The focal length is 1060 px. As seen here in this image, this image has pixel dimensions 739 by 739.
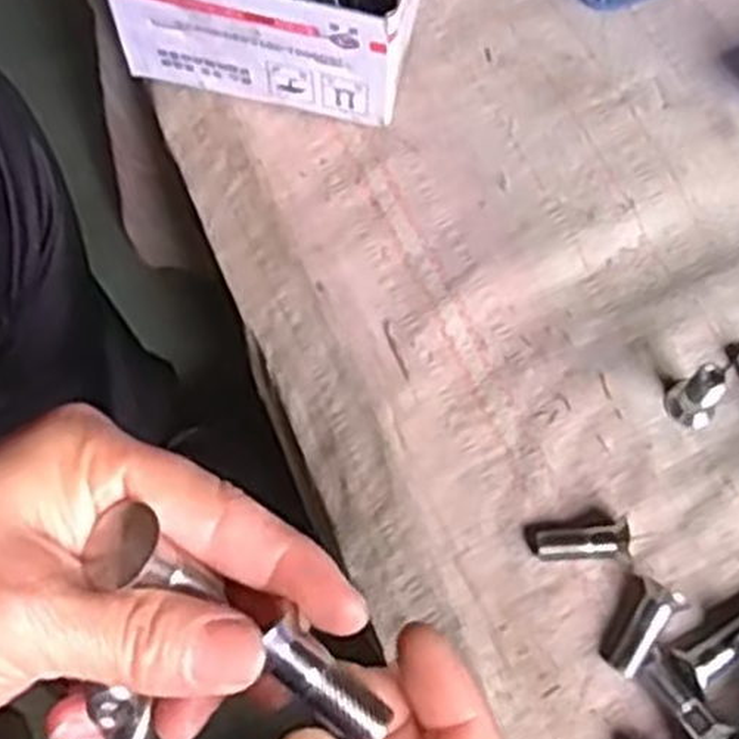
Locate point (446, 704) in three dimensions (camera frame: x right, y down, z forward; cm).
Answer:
(1.8, 7.6, 25.5)

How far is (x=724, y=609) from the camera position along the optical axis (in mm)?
409

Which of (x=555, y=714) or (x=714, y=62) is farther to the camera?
(x=714, y=62)

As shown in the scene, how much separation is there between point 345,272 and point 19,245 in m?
0.134

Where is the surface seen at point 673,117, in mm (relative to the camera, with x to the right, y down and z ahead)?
(143, -119, 483)

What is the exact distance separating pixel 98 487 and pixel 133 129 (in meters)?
0.455

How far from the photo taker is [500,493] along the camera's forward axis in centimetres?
42.6

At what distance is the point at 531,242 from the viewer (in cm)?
46.3

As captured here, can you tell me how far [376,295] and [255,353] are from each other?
0.062 meters

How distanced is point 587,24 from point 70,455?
1.195 feet

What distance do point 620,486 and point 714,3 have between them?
251 millimetres

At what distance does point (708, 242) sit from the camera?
1.537 ft

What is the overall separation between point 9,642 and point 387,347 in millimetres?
240

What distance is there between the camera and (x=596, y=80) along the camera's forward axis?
49.0 cm

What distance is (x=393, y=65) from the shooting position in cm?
44.4

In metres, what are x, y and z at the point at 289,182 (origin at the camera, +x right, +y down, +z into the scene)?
(-0.036, -0.086, 0.475)

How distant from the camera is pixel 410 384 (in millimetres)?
441

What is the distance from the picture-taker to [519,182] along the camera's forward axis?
0.473 meters

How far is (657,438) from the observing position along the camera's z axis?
1.417 feet
